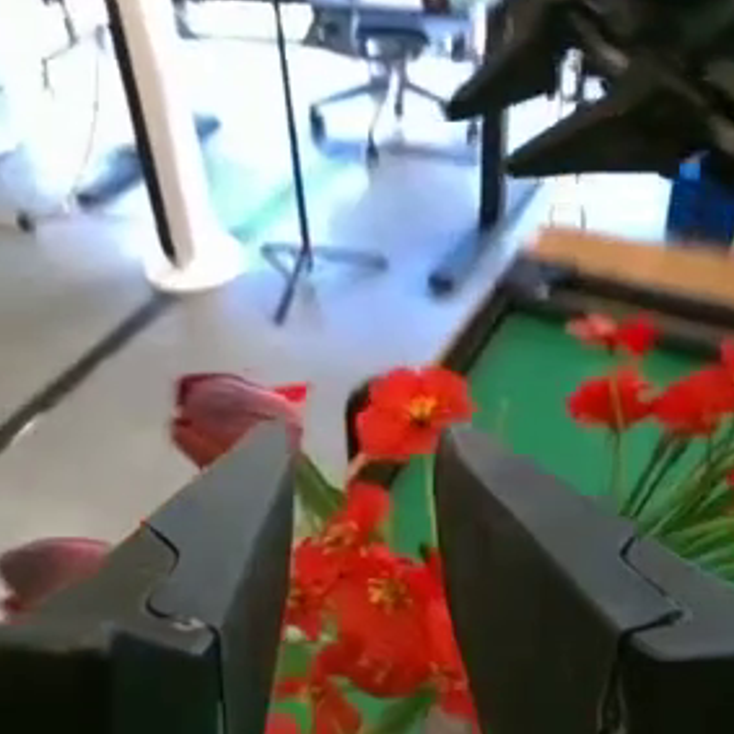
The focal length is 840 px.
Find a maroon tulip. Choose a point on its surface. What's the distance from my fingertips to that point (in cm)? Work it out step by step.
Where the fingertips would meet: pixel (371, 454), depth: about 11.0 cm
Maroon tulip: pixel (45, 566), depth: about 29.2 cm
Ahead = object depth - fingertip depth = 29.2 - 11.0 = 18.2 cm
Right of the fingertips: about -9.7 cm
Down from the fingertips: about 7.1 cm
Straight-line distance = sqrt(ahead^2 + right^2 + down^2) = sqrt(18.2^2 + (-9.7)^2 + 7.1^2) = 21.8 cm
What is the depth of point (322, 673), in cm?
23.6
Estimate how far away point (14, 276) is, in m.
2.641
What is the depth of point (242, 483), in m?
0.084
